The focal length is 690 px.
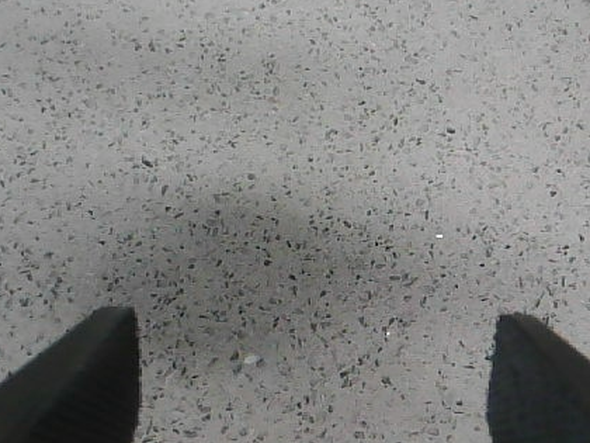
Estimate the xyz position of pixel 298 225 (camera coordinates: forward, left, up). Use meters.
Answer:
(0.255, -0.001, -0.002)

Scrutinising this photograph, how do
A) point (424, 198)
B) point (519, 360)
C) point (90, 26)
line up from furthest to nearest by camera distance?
point (90, 26), point (424, 198), point (519, 360)

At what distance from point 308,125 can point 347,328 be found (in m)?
0.08

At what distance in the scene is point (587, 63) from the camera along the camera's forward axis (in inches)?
11.04

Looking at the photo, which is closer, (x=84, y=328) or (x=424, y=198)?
(x=84, y=328)

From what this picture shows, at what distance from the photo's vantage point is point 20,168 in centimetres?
26.1

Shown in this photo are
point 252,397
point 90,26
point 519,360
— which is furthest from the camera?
point 90,26

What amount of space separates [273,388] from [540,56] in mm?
170

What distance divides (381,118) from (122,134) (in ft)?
0.33

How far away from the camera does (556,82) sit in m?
0.28

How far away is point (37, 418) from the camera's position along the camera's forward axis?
81 mm

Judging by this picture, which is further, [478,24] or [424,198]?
[478,24]

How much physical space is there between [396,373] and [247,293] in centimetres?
5.9

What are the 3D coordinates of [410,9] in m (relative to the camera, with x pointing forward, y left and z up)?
(0.286, -0.049, 0.089)

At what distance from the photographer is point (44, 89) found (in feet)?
0.89

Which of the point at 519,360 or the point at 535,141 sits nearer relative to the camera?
the point at 519,360

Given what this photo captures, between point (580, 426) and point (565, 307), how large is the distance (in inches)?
7.14

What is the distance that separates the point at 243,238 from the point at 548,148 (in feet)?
0.41

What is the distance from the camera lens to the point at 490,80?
0.28 meters

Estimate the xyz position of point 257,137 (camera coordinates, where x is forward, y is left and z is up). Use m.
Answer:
(0.266, 0.014, 0.033)

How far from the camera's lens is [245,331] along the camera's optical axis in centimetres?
24.3

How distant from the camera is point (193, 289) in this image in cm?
24.7

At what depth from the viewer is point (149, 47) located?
278 mm
